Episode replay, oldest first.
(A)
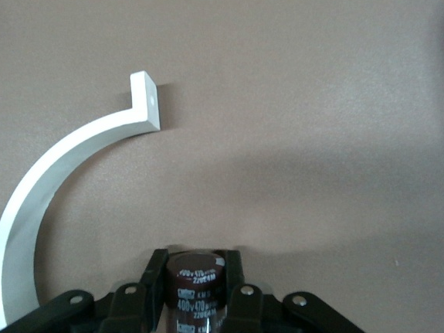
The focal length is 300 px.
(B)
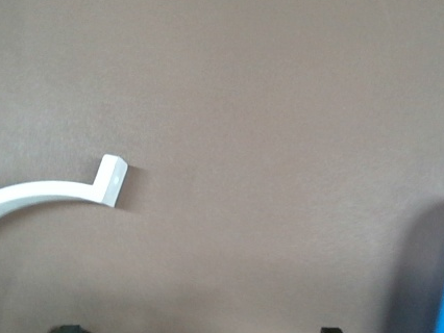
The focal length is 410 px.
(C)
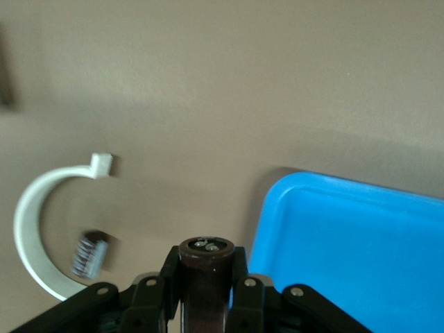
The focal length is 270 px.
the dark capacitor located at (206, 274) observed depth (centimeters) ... 12.8
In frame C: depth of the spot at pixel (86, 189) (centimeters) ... 31.3
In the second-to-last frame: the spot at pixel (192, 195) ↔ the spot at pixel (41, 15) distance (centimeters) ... 13.5
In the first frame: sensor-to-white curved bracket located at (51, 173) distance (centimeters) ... 14.5
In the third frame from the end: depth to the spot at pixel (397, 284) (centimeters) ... 16.7
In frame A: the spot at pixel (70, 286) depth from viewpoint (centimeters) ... 16.4
